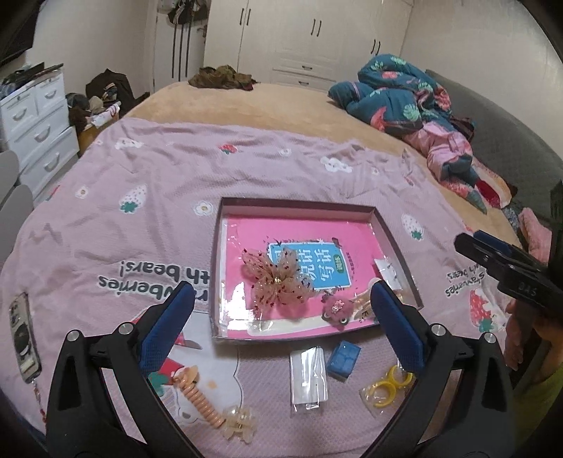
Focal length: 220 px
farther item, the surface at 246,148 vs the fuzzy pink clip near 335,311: The surface at 246,148.
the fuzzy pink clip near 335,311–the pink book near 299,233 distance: 16 centimetres.
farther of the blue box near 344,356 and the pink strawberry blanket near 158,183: The pink strawberry blanket.
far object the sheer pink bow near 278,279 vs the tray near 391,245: The tray.
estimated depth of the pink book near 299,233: 37 centimetres.
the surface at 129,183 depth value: 36 centimetres.
